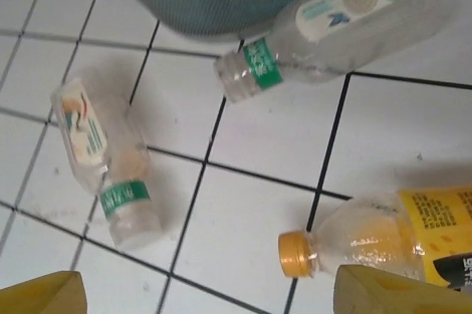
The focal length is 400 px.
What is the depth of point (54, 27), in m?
0.478
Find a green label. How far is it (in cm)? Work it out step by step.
Position in the image: (257, 55)
Edge pixels: (252, 43), (272, 85)
Span in the image = √((272 - 252)² + (85 - 43)²) = 47 px
Actual span ≈ 3.6 cm
Depth = focal length × actual span / span in the image = 400 × 3.6 / 47 = 30.6 cm
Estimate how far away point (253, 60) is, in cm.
30.6
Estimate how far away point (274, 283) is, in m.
0.300
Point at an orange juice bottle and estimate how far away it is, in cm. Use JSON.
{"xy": [450, 238], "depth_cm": 21.2}
